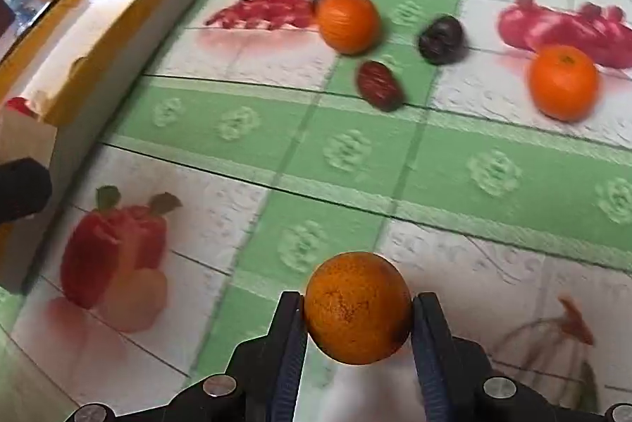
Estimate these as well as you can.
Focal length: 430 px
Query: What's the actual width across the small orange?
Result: 2.9 centimetres
